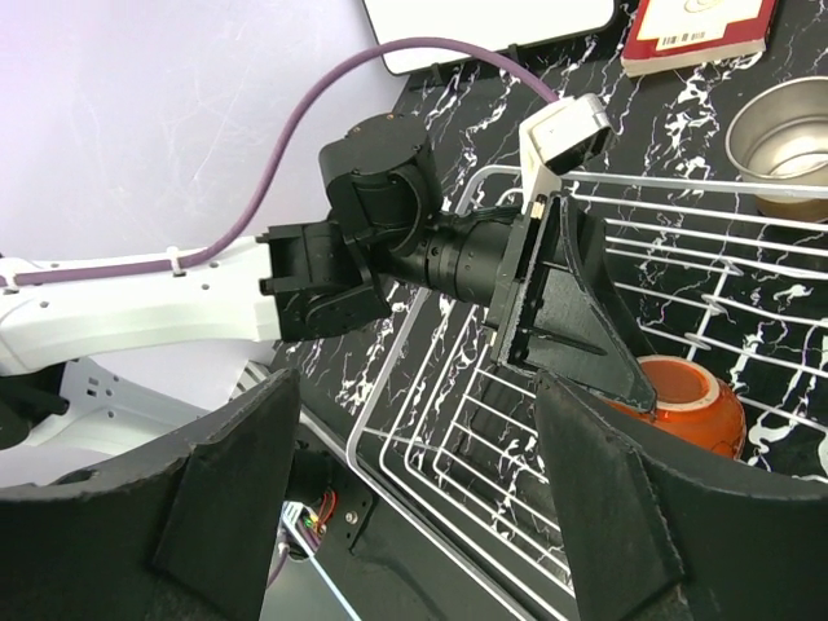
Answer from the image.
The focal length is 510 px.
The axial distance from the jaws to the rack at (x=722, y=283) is 20 centimeters.
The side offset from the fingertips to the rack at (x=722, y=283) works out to 25 centimeters to the right.
